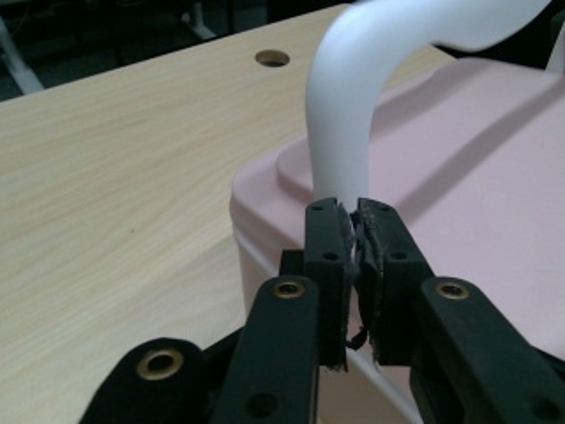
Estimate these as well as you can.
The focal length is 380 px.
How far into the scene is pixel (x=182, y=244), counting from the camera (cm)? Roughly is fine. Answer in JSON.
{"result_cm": 34}

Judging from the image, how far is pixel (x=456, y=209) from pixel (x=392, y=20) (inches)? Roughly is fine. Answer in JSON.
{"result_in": 4}

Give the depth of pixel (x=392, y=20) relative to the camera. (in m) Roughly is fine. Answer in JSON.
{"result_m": 0.10}

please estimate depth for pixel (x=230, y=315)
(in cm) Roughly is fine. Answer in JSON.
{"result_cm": 30}

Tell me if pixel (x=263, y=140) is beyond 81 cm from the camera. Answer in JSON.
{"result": false}

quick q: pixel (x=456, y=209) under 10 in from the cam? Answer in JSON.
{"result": true}

